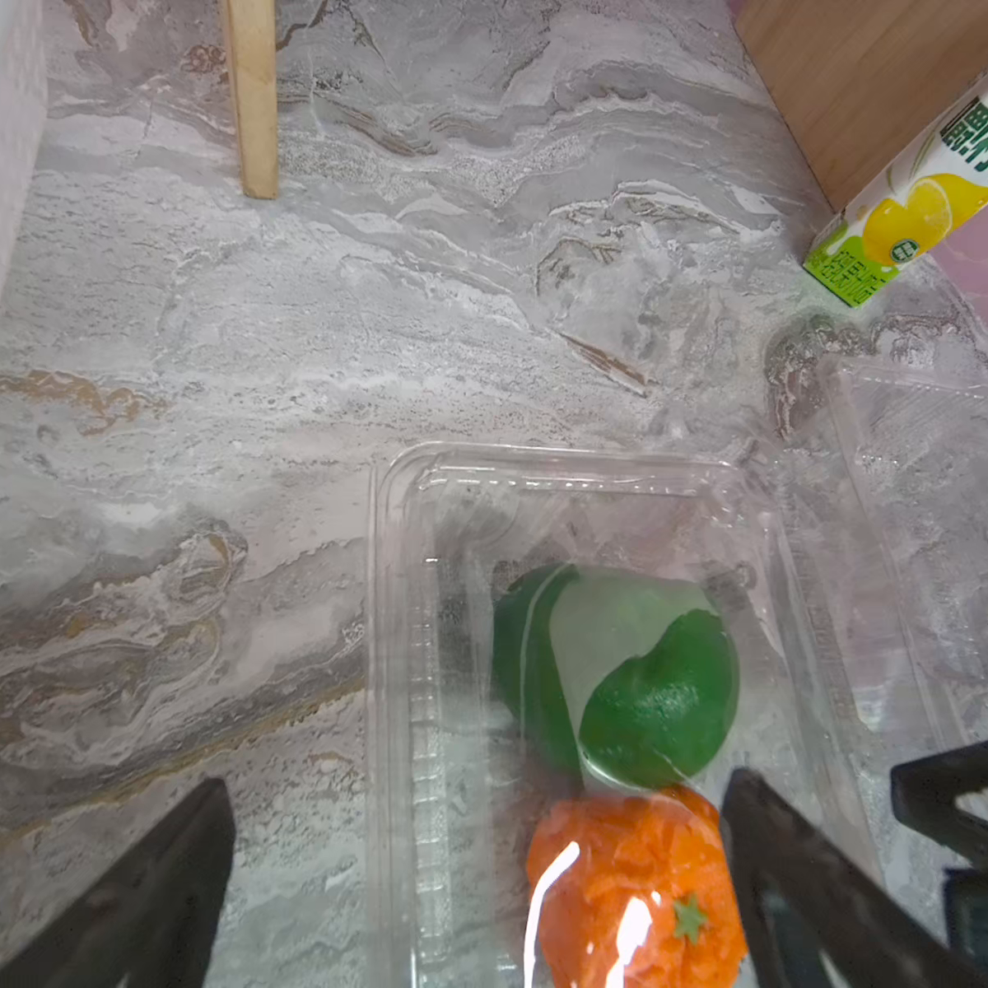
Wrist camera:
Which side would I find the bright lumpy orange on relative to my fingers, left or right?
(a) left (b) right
b
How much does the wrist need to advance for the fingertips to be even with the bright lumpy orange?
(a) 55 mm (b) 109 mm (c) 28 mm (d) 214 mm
c
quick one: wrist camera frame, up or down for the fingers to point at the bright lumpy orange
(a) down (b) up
a
